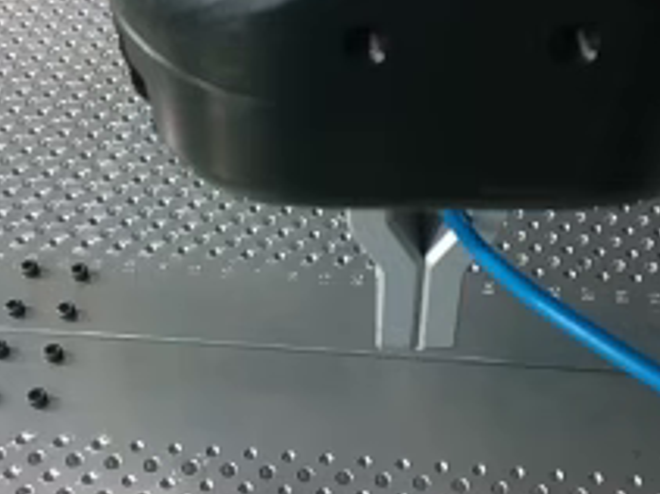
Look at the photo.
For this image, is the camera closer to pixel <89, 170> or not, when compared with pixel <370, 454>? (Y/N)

N

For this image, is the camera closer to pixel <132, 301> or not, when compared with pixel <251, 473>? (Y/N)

N

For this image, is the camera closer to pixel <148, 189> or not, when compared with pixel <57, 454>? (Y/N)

N

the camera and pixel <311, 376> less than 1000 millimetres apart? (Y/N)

Y

